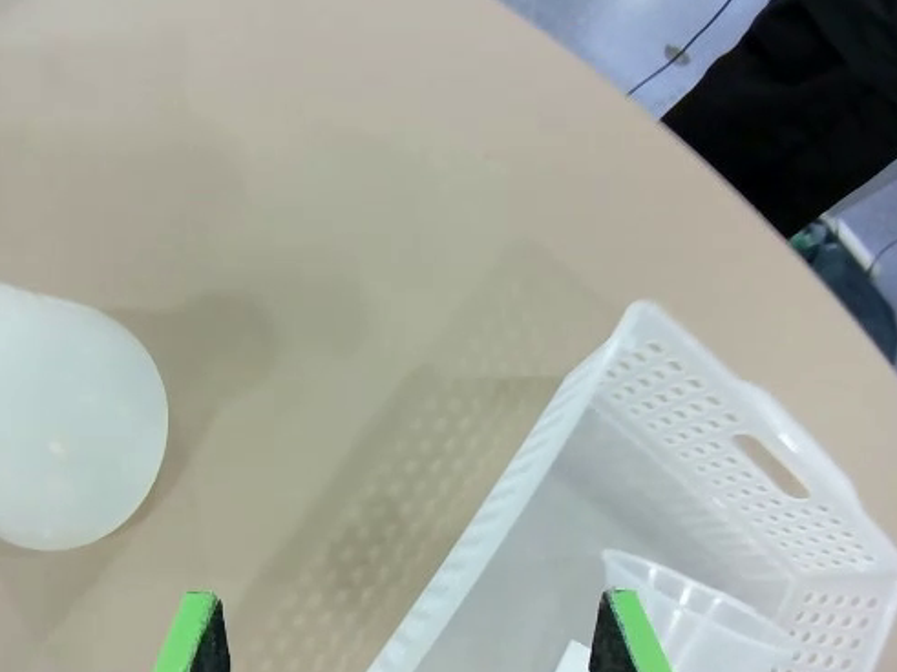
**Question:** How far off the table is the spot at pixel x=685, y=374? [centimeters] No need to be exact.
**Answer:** It's 6 cm up.

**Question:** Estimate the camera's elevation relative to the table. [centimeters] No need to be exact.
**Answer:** It's 29 cm up.

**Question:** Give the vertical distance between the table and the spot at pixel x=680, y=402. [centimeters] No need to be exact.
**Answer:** Its height is 4 cm.

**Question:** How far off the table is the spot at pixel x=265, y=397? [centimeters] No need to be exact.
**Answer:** It's 0 cm up.

